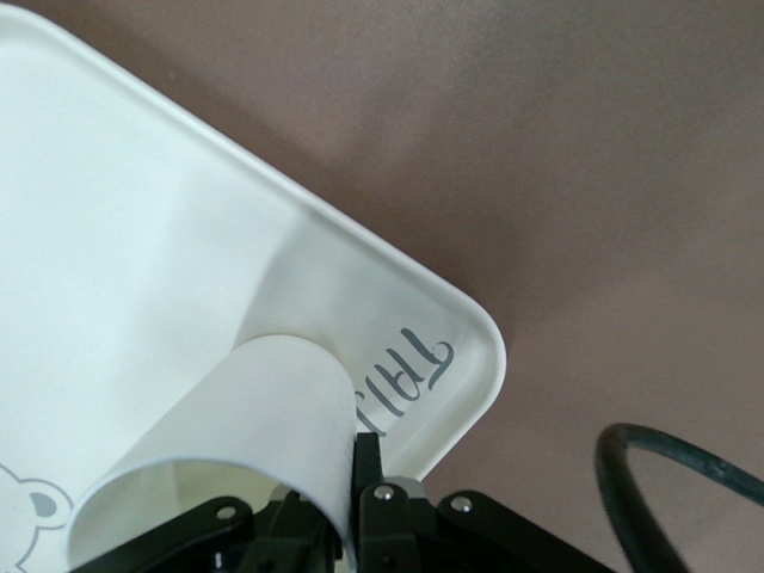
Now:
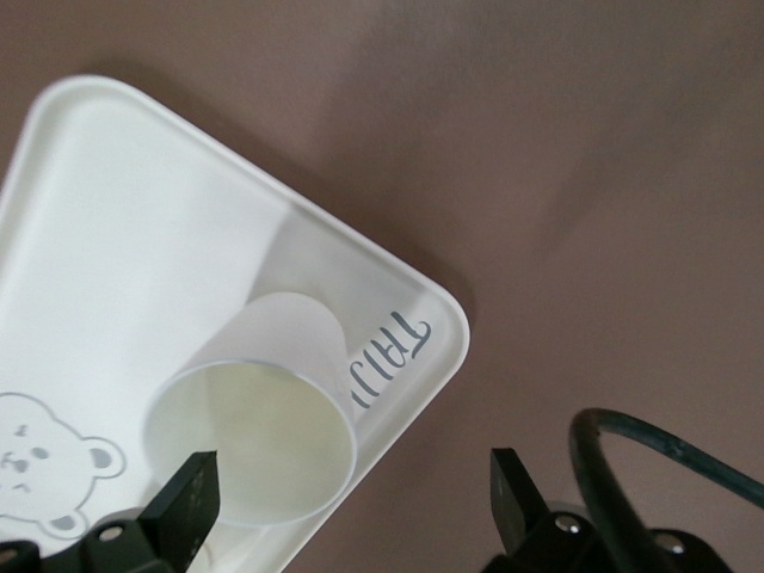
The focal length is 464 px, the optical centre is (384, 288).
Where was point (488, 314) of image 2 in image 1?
[531, 333]
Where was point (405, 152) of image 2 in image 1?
[420, 113]
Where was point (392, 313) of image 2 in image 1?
[402, 330]
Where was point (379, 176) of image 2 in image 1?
[385, 146]
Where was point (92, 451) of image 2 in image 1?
[33, 496]
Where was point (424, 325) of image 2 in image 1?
[444, 346]
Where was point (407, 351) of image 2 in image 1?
[422, 380]
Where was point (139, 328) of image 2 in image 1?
[81, 346]
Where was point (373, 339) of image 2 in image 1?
[377, 364]
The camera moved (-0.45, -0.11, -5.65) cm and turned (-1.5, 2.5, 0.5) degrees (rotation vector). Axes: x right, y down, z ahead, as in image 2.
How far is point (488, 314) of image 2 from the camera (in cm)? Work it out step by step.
Same point in image 1: (531, 333)
Lens distortion: small
With the camera's turn undone = (531, 333) rotated by (1.5, -2.5, -0.5) degrees = (509, 319)
Shift in x = 509 − 488 = 21 px
Pixels from centre = 509 − 384 = 125 px
Depth = (focal length × move right − pixels from centre × move ahead) ÷ shift = (464 × (-0.45) − 125 × (-5.65)) ÷ 21 = (-208.8 − (-706.25)) ÷ 21 = 497.45 ÷ 21 = 23.7 cm
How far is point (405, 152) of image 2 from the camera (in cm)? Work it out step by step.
Same point in image 1: (420, 113)
Lens distortion: small
With the camera's turn undone = (420, 113) rotated by (1.5, -2.5, -0.5) degrees = (398, 99)
Shift in y = 99 − 152 = -53 px
Pixels from centre = 99 − 288 = -189 px
Depth = (focal length × move down − pixels from centre × move ahead) ÷ shift = (464 × (-0.11) − (-189) × (-5.65)) ÷ (-53) = (-51.04 − 1067.85) ÷ (-53) = -1118.89 ÷ (-53) = 21.1 cm
